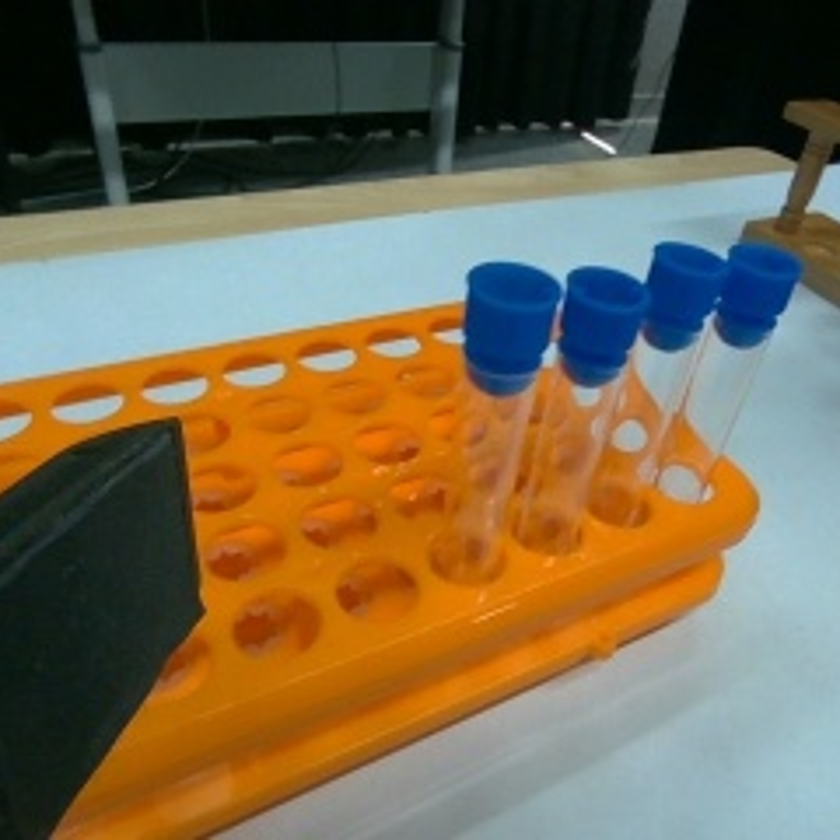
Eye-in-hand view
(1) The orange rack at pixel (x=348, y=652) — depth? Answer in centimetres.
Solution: 15.3
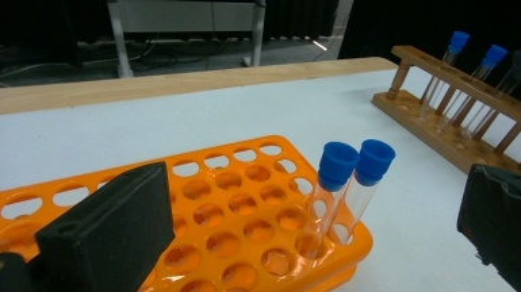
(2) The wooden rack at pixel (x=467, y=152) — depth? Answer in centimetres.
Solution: 34.8
